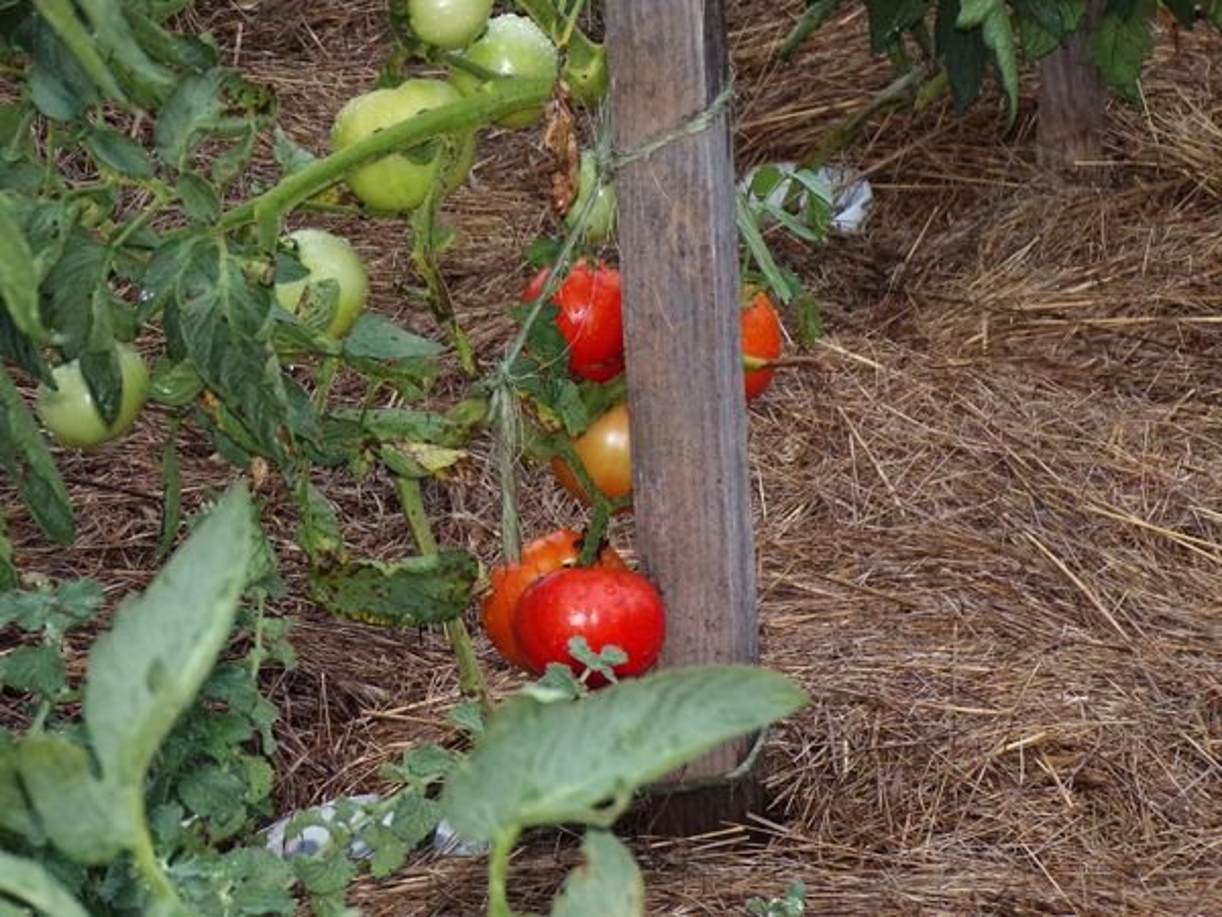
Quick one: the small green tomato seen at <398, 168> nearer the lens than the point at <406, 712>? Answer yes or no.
yes
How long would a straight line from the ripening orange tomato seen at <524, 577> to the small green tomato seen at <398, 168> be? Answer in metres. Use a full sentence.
The ripening orange tomato seen at <524, 577> and the small green tomato seen at <398, 168> sit about 0.23 meters from each other.
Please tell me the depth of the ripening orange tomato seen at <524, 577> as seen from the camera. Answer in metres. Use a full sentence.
The ripening orange tomato seen at <524, 577> is at a depth of 1.59 meters.
